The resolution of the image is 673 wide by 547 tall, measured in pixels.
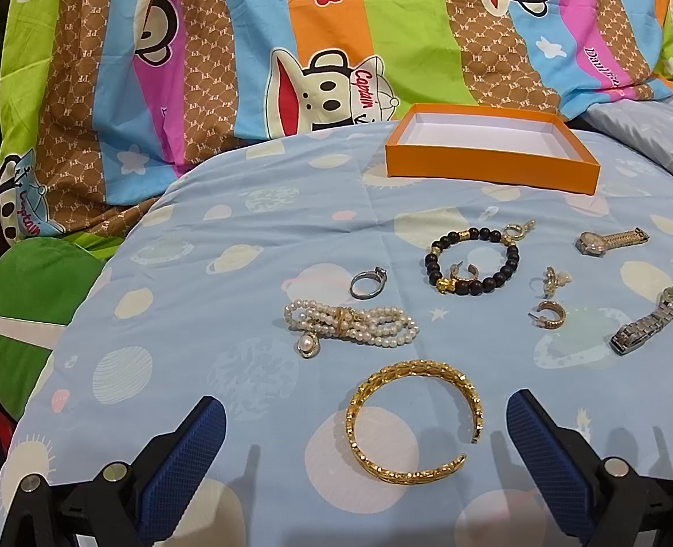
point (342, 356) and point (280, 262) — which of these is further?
point (280, 262)

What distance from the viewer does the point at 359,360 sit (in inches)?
6.73

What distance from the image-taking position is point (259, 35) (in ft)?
1.599

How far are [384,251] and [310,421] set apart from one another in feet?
0.418

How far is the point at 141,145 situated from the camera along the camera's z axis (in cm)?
54.5

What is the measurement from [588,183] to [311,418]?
0.305 meters

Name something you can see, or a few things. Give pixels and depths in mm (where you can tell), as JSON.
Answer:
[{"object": "pearl bracelet", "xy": [349, 325]}, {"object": "silver ring", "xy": [367, 285]}, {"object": "silver watch", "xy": [650, 320], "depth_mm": 142}, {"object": "green cushion", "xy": [26, 323]}, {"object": "gold cuff bangle", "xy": [413, 432]}, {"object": "light blue bedspread", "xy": [261, 242], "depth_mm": 271}]

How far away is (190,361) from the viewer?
0.188 metres

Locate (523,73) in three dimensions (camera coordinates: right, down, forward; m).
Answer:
(0.323, -0.366, 0.493)

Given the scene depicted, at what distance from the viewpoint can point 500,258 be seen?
0.699 ft

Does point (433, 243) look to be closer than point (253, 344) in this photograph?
No

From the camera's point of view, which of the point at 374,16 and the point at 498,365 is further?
the point at 374,16

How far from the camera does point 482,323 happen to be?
0.174 metres

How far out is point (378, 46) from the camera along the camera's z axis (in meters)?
0.506

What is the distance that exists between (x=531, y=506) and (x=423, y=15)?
683 mm

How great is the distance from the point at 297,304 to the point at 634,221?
287 millimetres

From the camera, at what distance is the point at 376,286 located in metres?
0.212

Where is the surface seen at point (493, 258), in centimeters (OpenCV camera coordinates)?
(10.2, -1.1, 21.4)
